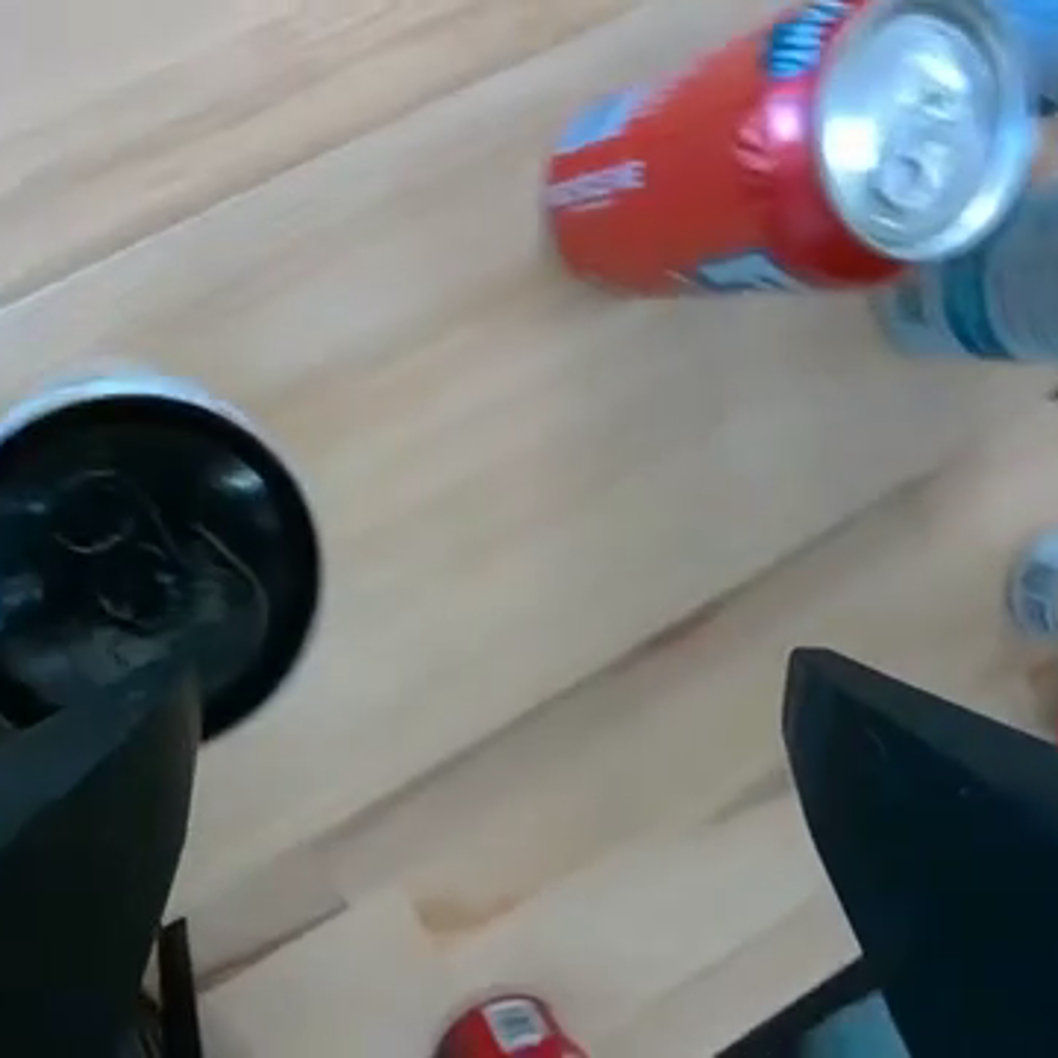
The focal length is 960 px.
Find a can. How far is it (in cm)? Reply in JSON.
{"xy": [812, 163], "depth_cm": 19.6}
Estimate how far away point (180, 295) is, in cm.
27.8
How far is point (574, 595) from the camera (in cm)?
33.9
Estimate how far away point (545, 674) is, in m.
0.343
